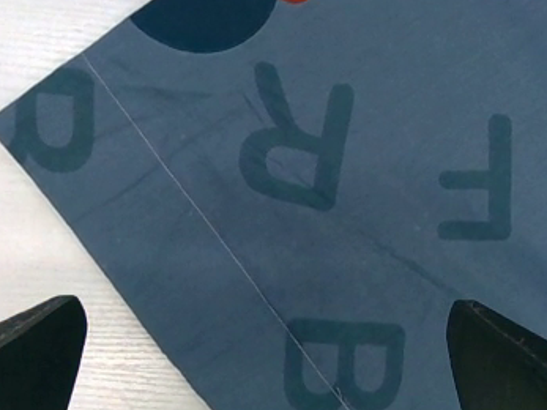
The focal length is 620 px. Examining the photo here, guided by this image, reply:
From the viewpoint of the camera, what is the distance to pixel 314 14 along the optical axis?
0.269m

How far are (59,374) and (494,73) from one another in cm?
22.4

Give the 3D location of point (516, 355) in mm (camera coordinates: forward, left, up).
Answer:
(104, -42, -26)

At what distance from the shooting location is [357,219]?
0.899 ft

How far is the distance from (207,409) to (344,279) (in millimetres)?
86

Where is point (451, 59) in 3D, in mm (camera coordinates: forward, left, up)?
(273, -79, 64)

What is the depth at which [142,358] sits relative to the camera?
27.4 cm

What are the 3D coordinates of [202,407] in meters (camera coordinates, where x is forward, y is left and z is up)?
(0.277, 0.032, -0.092)

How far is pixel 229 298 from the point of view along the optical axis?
0.895ft

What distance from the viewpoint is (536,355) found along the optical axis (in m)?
0.101

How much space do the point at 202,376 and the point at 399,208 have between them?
4.56 inches

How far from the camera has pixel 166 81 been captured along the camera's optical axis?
0.266 meters

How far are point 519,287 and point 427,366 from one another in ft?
0.183

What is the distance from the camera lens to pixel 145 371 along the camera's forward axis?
0.274 metres

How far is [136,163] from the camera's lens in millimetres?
267

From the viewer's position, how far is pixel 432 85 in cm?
27.4

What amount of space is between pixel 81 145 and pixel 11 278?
65 millimetres

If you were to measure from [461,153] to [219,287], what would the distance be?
0.404 feet
